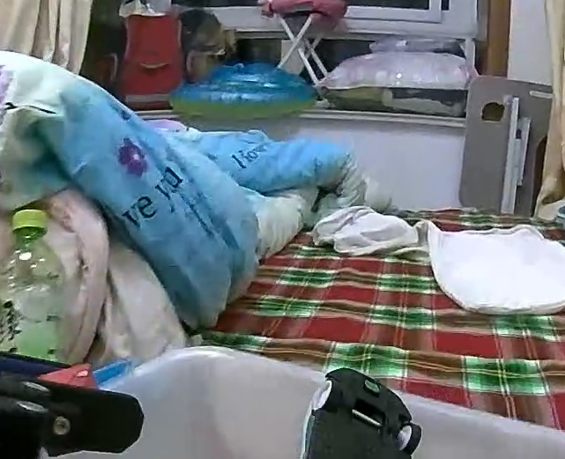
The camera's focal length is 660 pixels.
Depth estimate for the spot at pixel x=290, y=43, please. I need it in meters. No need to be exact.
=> 2.55 m, roughly.
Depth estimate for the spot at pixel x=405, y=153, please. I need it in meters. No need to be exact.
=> 2.16 m, roughly.
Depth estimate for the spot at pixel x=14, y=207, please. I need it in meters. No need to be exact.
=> 0.55 m, roughly.
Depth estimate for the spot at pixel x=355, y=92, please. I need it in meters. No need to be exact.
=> 2.20 m, roughly.
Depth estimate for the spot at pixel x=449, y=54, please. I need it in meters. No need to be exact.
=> 2.27 m, roughly.
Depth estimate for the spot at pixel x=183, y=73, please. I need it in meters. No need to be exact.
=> 2.41 m, roughly.
